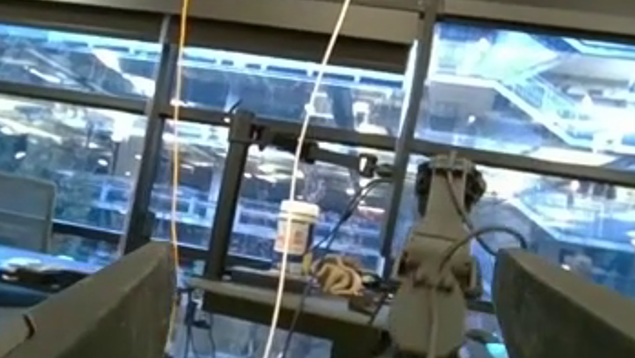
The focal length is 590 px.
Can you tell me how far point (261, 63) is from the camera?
352.6 centimetres

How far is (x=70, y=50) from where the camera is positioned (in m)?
3.661

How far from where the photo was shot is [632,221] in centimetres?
332.0

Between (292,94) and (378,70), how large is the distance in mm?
520

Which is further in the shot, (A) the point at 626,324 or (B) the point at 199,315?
(B) the point at 199,315

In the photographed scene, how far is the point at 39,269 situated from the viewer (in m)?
2.042

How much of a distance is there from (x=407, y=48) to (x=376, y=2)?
1.041ft

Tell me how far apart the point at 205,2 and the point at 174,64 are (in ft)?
1.385

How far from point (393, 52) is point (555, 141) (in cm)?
103.7

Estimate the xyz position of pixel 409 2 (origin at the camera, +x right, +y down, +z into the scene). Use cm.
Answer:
(51.8, -100.5, 338.6)

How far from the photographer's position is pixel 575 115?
337.9cm

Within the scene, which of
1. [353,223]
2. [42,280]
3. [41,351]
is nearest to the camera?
[41,351]

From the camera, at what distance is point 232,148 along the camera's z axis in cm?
140.8

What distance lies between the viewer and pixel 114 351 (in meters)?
0.078

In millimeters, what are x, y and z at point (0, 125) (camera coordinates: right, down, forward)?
(-2065, -351, 3697)

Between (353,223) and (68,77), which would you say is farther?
(68,77)

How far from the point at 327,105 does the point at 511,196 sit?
3.818 ft

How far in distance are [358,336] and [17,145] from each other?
3268 mm

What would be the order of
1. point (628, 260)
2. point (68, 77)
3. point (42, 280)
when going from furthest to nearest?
point (68, 77) > point (628, 260) > point (42, 280)

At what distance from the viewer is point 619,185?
3.333 metres

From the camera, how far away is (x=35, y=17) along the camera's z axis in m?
3.658

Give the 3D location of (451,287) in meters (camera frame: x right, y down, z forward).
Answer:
(0.122, 0.099, 0.553)

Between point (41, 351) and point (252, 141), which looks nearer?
point (41, 351)
